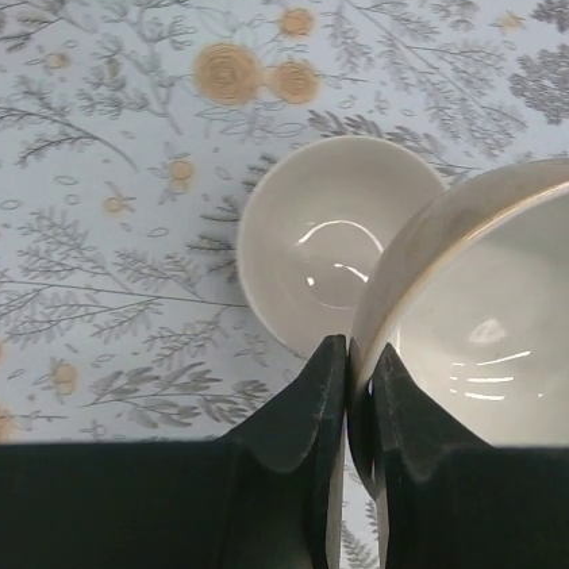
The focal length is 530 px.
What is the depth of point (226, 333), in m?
0.306
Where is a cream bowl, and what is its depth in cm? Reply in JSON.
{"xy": [568, 302], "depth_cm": 18.3}
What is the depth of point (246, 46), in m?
0.322
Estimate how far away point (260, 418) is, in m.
0.089
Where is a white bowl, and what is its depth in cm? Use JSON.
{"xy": [318, 222], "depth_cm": 31.9}
